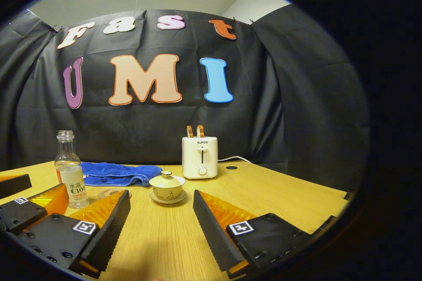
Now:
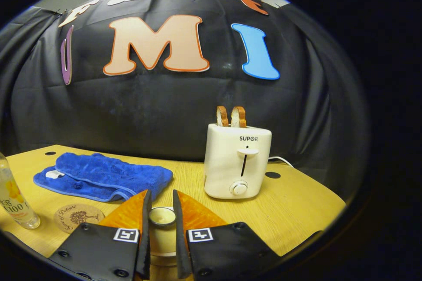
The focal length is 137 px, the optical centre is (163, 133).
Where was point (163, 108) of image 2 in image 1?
[152, 128]
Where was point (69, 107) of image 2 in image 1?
[78, 127]
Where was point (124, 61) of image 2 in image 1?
[124, 94]
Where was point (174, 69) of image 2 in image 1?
[158, 101]
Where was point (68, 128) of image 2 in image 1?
[75, 144]
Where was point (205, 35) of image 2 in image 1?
[180, 72]
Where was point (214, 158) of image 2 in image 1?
[185, 155]
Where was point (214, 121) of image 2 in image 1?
[186, 135]
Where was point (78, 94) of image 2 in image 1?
[84, 117]
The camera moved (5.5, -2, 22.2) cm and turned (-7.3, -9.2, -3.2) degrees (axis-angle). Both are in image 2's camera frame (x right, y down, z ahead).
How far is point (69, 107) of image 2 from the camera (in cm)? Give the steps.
Same point in image 1: (78, 127)
Lens distortion: too large to triangulate
Estimated depth ≈ 50.6 cm
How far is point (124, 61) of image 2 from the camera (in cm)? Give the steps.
Same point in image 1: (124, 94)
Lens distortion: too large to triangulate
Estimated depth ≈ 41.5 cm
